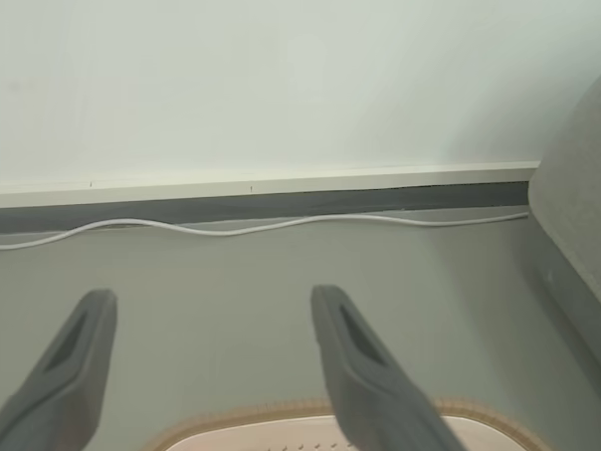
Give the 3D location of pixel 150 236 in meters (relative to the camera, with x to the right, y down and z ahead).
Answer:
(-0.197, 0.015, 0.616)

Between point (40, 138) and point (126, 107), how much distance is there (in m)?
0.112

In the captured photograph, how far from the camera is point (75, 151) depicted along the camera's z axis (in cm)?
55.2

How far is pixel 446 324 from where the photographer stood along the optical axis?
573mm

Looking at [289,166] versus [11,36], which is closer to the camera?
[11,36]

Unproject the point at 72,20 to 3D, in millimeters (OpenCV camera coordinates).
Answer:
(-221, -200, 444)

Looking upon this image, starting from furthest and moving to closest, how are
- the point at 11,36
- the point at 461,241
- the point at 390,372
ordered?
the point at 461,241 > the point at 11,36 > the point at 390,372

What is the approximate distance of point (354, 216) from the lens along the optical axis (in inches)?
26.77

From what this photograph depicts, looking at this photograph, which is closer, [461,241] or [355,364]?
[355,364]

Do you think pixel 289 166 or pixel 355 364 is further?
pixel 289 166

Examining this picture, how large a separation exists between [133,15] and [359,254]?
38.1 centimetres

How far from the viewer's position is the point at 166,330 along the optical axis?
52.1 centimetres

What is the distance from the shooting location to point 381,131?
630mm

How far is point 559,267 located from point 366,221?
231mm

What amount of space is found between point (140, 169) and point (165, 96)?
0.362ft

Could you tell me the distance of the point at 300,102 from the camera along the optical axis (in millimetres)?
571

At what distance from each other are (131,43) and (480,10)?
361 millimetres

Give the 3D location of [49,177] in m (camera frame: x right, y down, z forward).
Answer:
(-0.315, -0.060, 0.570)

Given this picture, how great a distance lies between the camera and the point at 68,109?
1.673 feet

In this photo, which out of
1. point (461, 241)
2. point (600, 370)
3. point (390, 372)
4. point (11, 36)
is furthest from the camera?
point (461, 241)

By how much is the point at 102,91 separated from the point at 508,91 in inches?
18.64

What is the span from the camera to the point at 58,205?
23.06 inches

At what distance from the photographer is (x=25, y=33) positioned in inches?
17.40
